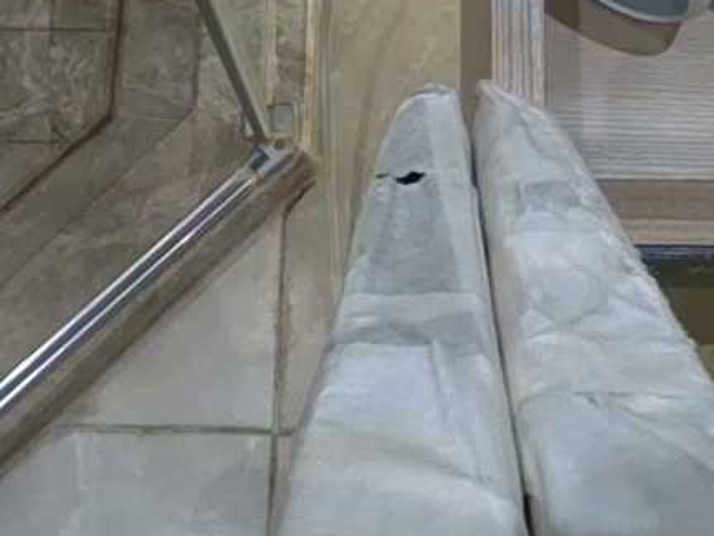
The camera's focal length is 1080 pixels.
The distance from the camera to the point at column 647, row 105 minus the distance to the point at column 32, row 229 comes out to -23 cm.
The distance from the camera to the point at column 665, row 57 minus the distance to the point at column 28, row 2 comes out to -26 cm.
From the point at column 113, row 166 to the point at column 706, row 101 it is 38 cm.
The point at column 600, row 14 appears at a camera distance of 46 cm.
